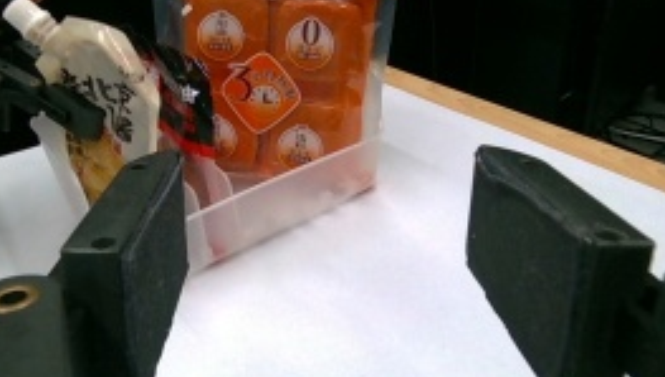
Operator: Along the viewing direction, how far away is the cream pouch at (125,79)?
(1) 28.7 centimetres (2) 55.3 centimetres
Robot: 1
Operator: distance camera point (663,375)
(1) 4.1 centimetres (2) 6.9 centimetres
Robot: 2
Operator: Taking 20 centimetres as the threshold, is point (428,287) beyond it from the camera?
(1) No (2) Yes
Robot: 2
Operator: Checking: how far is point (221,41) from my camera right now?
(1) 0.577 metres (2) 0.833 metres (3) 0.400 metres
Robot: 3
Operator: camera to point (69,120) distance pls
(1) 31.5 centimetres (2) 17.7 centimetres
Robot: 1
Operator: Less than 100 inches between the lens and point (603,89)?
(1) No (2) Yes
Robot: 2
